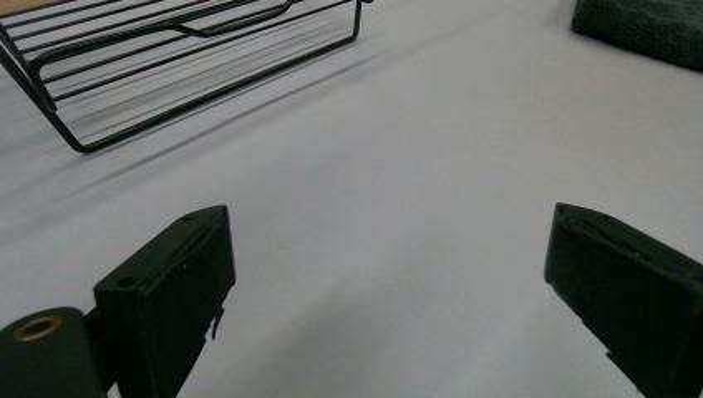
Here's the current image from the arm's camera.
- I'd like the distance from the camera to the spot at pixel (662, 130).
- Along the camera's viewing axis, the spot at pixel (662, 130) is 221 mm out.
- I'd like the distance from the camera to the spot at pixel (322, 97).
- Along the camera's viewing axis, the spot at pixel (322, 97) is 230 mm out.
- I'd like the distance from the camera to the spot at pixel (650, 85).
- Along the camera's viewing axis, the spot at pixel (650, 85) is 252 mm out.
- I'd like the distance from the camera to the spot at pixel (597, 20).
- Along the camera's viewing axis, the spot at pixel (597, 20) is 284 mm out.
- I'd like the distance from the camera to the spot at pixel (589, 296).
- Along the camera's viewing axis, the spot at pixel (589, 296) is 78 mm out.
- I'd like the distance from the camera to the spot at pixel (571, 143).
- Along the camera's viewing axis, the spot at pixel (571, 143) is 210 mm out.
